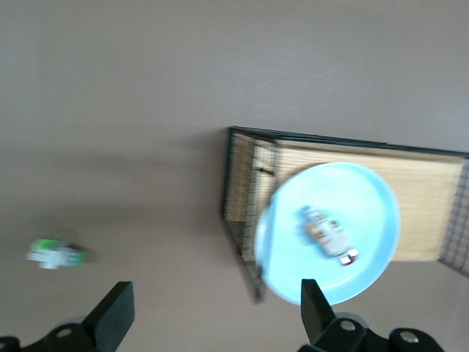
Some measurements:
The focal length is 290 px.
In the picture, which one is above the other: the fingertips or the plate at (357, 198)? The plate at (357, 198).
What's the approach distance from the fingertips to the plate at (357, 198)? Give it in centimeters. 18.5 cm.
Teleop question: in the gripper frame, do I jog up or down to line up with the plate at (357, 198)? Up.
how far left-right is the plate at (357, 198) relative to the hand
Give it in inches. 6.2 in to the right.
